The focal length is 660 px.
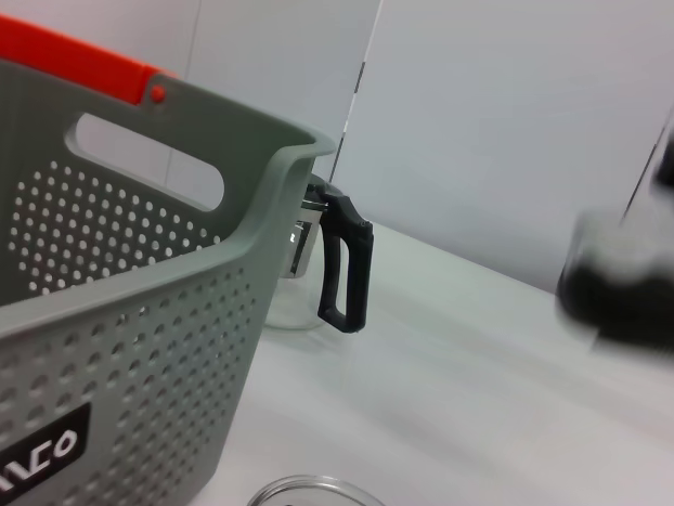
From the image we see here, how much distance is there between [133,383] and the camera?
0.750 ft

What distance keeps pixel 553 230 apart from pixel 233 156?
629 millimetres

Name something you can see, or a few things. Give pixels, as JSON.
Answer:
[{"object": "black handle", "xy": [347, 264]}]

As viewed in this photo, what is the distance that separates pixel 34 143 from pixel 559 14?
645 millimetres

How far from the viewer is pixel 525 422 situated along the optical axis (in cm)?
52.6

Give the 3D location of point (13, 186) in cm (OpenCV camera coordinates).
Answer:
(-19.8, -4.1, 40.7)

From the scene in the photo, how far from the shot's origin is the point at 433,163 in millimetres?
905

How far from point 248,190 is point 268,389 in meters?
0.171

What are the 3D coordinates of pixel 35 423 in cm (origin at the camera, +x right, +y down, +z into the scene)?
(-8.6, 4.9, 18.9)

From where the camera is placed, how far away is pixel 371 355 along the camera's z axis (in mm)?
554

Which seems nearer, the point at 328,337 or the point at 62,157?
the point at 62,157

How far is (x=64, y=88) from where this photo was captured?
0.386 metres

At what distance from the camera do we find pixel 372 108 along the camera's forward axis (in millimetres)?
911

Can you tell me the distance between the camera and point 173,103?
0.362m

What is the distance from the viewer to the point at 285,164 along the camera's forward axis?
0.257 metres

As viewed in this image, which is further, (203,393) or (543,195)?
(543,195)

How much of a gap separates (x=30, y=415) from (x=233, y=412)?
0.508 ft

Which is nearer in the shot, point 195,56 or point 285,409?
point 285,409
